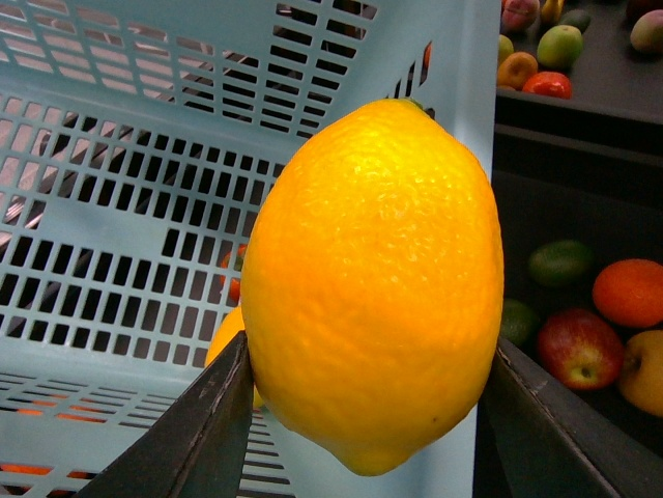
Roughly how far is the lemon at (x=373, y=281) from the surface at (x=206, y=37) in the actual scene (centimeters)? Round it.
Close to 24 cm.
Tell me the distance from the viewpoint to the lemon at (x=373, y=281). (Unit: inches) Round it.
Its depth is about 3 in.
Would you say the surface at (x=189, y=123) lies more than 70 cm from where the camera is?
No.
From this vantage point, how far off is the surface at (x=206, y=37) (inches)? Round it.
Maybe 10 in.
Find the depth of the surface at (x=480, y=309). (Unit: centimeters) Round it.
Around 8 cm.
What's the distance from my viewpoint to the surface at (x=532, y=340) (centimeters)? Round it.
It's about 49 cm away.
